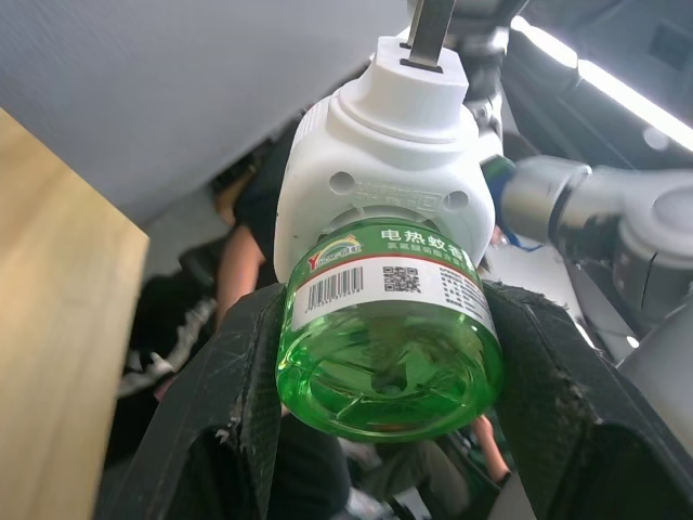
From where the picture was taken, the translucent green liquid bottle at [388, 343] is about 0.074 m away.
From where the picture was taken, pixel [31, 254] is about 0.314 m away.
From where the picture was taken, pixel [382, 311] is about 0.069 m away.
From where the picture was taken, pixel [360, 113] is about 0.090 m away.
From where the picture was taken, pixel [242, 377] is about 0.064 m away.
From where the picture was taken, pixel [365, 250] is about 0.077 m away.
